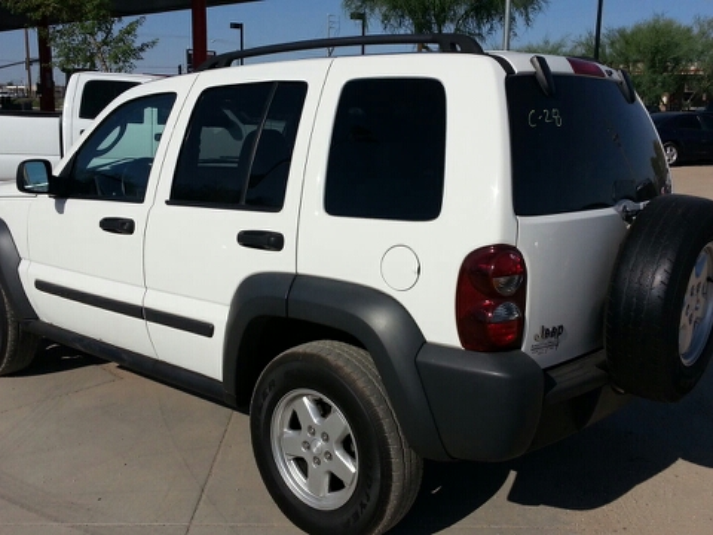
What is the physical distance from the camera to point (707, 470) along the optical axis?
4.16 meters

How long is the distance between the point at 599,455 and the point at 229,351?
80.1 inches

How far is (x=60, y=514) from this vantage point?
371 centimetres

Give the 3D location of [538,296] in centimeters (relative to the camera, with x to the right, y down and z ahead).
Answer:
(65, 10, 299)

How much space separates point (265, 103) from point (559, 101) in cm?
127

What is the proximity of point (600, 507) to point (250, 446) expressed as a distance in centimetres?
178

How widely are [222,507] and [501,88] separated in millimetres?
2196

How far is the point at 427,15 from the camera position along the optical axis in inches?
1093

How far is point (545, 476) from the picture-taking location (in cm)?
410

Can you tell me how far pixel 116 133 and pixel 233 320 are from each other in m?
1.66

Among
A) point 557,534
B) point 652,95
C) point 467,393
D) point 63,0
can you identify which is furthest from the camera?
point 652,95

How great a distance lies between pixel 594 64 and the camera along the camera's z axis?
11.8 ft

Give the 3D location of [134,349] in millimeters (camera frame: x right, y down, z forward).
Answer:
(-1129, 419, 4270)

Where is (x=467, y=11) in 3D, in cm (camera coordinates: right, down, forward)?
(370, -856, 2792)

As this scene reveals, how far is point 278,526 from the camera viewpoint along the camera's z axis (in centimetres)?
361

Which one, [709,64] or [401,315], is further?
[709,64]

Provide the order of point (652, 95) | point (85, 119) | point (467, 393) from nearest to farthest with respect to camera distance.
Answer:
point (467, 393) → point (85, 119) → point (652, 95)

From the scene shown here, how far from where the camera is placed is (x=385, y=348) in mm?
3015

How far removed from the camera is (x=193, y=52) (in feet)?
71.6

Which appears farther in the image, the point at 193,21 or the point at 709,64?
the point at 709,64

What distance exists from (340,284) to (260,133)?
877mm

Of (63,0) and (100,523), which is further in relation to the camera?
(63,0)

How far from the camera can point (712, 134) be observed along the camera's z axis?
851 inches
